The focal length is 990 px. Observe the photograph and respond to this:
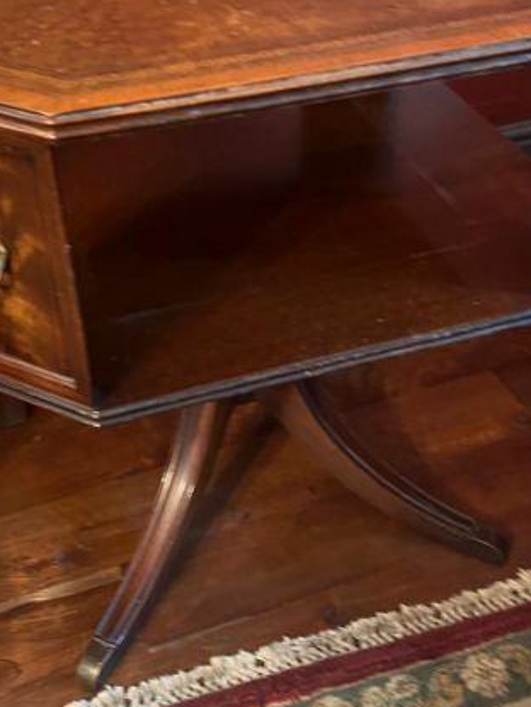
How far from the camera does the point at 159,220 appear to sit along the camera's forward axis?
1.11 metres

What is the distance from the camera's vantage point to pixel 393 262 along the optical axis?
1.06 m

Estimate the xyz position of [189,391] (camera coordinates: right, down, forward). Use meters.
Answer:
(-0.07, 0.04, 0.94)

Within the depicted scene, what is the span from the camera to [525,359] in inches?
69.5

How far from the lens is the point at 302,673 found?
132cm

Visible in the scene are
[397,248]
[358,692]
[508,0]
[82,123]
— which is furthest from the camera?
[358,692]

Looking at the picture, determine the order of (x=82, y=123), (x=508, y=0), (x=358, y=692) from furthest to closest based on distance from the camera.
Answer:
(x=358, y=692), (x=508, y=0), (x=82, y=123)

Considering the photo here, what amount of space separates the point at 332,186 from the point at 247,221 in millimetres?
122

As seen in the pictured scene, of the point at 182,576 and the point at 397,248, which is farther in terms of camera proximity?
the point at 182,576

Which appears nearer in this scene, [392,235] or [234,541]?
[392,235]

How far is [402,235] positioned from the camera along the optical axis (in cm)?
109

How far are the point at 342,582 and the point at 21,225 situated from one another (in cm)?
81

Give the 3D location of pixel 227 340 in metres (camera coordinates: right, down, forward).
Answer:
(-0.04, -0.01, 0.98)

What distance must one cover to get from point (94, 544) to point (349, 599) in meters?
0.38

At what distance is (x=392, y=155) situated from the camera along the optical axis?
121 centimetres

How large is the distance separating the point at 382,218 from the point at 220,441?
0.40 meters

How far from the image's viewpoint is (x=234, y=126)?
1.26m

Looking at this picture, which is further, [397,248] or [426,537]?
[426,537]

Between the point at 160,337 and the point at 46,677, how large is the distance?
586 millimetres

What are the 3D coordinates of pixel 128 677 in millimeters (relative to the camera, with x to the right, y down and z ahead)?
(-179, 421, 1323)

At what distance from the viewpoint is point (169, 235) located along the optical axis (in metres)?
1.10

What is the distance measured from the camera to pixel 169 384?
0.94 m

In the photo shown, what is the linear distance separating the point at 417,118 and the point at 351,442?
1.46 feet
